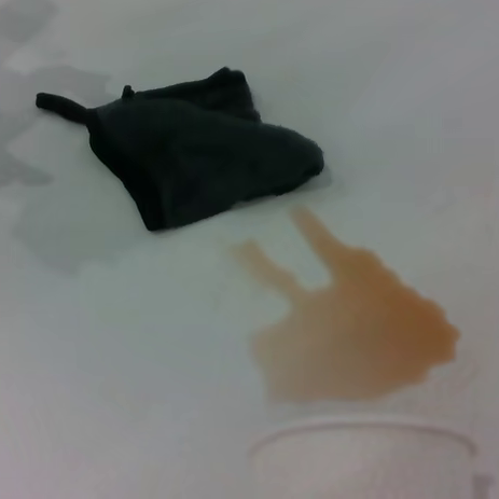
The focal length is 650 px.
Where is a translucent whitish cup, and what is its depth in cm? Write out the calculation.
Position in the image: (364, 456)
Edges: (251, 456), (473, 456)
Size in pixels = 473 - 251 = 222 px
Real size ≈ 8.1 cm
Depth = focal length * real size / size in pixels = 650 * 8.1 / 222 = 23.7 cm
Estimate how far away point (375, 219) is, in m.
0.316
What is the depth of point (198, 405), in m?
0.267
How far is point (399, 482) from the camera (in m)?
0.237
